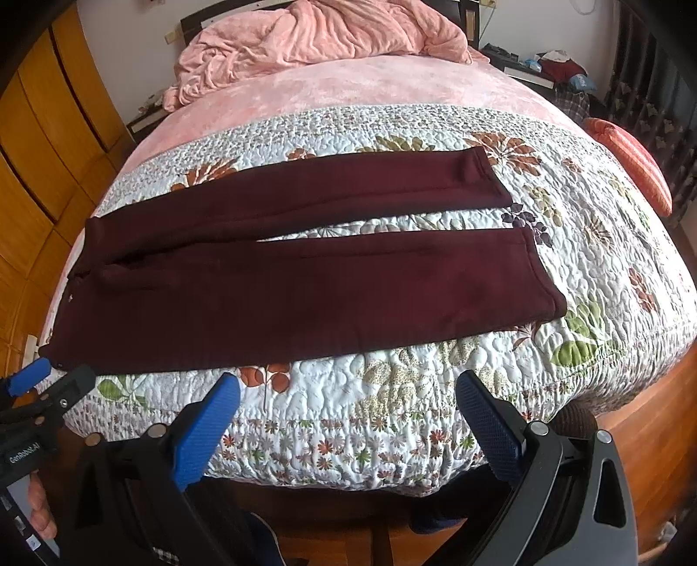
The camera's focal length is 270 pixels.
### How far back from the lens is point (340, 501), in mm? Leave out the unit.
556

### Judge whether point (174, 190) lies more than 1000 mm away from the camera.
no

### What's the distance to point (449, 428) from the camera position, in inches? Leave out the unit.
8.1

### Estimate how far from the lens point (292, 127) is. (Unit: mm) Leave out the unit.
486

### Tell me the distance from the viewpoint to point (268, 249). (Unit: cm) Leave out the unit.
32.2

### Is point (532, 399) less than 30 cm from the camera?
yes

